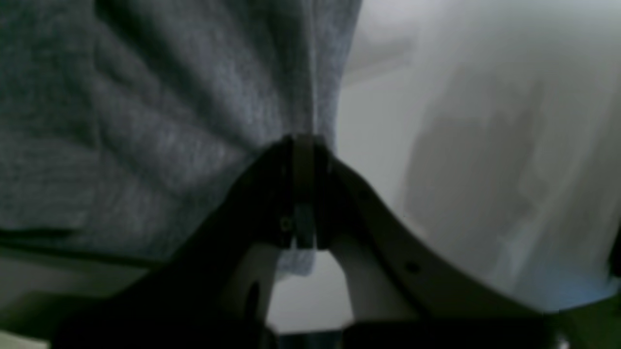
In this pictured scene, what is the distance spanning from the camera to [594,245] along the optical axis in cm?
33.6

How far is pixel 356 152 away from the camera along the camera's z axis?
0.132 metres

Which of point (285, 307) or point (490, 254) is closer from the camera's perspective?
point (285, 307)

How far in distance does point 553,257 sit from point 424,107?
0.285 meters

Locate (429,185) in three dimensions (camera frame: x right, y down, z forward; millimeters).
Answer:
(73, 6, 164)

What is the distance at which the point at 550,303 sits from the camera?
334 mm

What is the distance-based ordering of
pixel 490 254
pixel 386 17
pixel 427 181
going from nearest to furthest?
pixel 386 17 < pixel 427 181 < pixel 490 254

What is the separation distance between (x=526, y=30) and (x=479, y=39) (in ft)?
0.144

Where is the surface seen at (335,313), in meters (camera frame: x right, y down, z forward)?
(0.014, 0.084, 0.160)

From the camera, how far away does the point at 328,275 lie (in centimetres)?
14.8

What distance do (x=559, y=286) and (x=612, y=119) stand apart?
0.683ft

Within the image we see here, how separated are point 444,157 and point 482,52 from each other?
0.204 ft

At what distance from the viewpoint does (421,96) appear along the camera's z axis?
5.48 inches

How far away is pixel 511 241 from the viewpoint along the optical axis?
0.772 ft

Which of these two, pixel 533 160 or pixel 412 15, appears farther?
pixel 533 160

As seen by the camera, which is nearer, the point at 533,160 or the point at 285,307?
the point at 285,307

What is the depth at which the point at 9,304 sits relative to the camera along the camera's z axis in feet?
0.303

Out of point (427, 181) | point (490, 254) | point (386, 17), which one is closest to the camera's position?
point (386, 17)

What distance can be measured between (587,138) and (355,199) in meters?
0.292

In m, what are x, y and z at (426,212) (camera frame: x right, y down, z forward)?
(0.074, 0.024, 0.171)

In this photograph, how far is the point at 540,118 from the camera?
7.69 inches

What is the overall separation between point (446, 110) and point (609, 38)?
18.5cm

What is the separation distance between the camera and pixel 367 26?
11.3 cm
